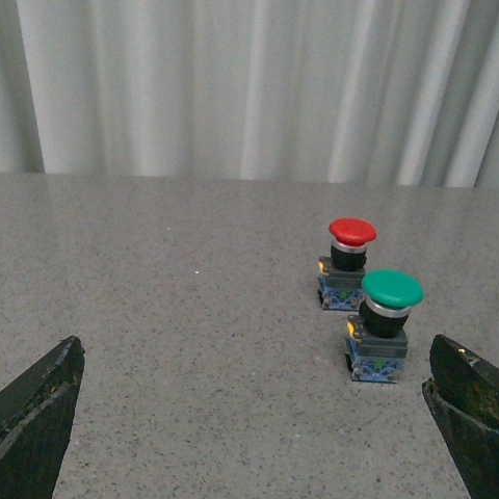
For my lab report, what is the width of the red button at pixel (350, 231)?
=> 3.6 centimeters.
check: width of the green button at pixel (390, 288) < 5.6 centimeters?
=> Yes.
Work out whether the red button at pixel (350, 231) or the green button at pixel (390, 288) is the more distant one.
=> The red button.
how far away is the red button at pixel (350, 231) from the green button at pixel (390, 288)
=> 8.3 centimeters.
